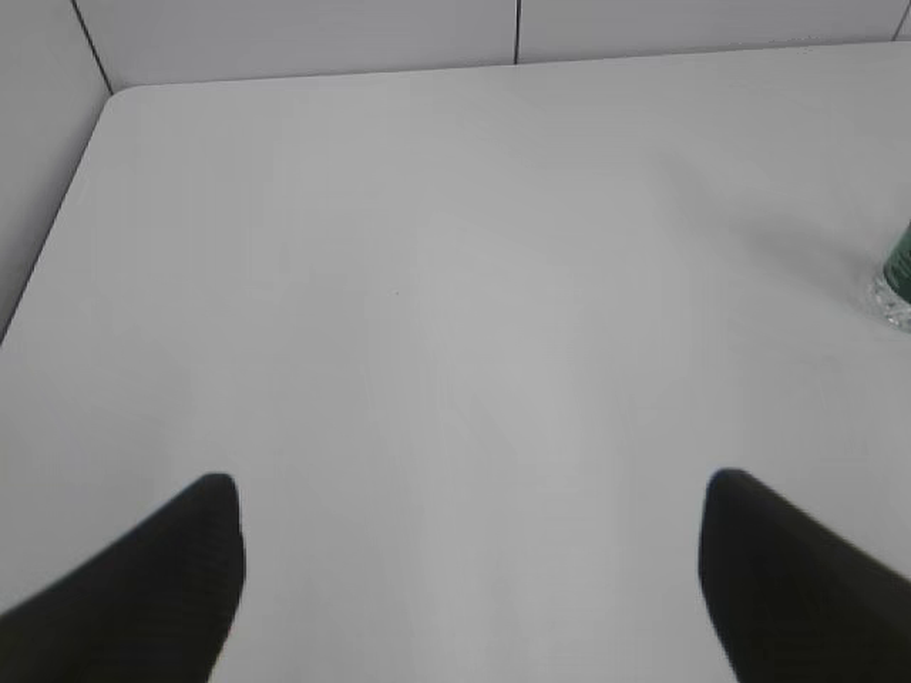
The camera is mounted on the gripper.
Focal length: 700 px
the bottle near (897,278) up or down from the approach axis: down
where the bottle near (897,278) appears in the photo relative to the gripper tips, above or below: above
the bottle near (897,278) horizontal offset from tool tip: 27.6 cm to the right
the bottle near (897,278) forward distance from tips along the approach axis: 33.1 cm
